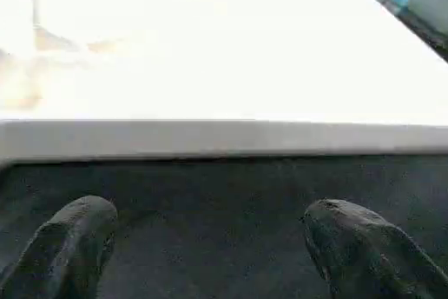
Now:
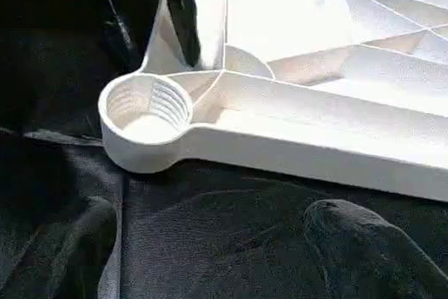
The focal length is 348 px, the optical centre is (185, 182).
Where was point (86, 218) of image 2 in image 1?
on the gripper
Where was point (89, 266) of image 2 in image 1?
on the gripper
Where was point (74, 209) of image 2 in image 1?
on the gripper
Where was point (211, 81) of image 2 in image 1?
[18, 70]
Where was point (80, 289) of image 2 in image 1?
on the gripper
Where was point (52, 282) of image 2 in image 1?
on the gripper
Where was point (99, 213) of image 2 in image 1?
on the gripper
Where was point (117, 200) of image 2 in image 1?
out of view
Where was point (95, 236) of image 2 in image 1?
on the gripper
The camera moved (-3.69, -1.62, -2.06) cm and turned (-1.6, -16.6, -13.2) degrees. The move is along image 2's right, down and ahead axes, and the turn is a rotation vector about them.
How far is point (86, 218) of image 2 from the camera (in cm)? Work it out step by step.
In image 1: it moves with the camera, so can't triangulate
Estimated depth ≈ 8.2 cm
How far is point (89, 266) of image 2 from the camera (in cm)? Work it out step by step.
In image 1: it moves with the camera, so can't triangulate
Estimated depth ≈ 7.9 cm
